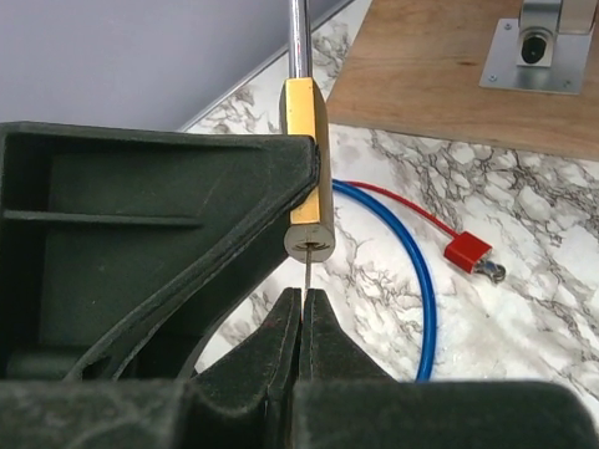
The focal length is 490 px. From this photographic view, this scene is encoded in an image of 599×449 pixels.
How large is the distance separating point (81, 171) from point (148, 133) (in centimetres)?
2.3

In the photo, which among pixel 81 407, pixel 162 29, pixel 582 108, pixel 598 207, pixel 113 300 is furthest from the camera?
pixel 162 29

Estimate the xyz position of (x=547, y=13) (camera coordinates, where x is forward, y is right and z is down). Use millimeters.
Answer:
(458, 238, -203)

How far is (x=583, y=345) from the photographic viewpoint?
1.287ft

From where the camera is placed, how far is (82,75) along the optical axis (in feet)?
1.971

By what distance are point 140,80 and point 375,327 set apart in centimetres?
43.8

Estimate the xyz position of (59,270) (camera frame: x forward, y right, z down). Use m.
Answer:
(0.136, -0.065, 0.013)

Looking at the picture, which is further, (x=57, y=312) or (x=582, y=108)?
(x=582, y=108)

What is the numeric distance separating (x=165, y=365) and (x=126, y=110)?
545mm

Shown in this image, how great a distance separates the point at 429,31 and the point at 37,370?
1.896 ft

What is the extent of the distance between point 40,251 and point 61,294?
1.3 cm

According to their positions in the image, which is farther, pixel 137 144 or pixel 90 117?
pixel 90 117

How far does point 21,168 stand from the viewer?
0.130 metres

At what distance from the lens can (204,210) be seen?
134mm

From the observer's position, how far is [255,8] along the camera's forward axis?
0.664 m

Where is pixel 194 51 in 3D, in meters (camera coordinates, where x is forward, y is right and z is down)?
(0.659, -0.138, -0.229)

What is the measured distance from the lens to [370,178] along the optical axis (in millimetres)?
537

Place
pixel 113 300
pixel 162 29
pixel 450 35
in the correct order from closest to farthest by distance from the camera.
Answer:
pixel 113 300 → pixel 450 35 → pixel 162 29

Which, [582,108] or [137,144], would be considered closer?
[137,144]

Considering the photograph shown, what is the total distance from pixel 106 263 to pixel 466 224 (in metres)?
0.404

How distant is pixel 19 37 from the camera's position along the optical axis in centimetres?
53.9

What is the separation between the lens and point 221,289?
190mm

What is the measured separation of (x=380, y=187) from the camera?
20.65 inches
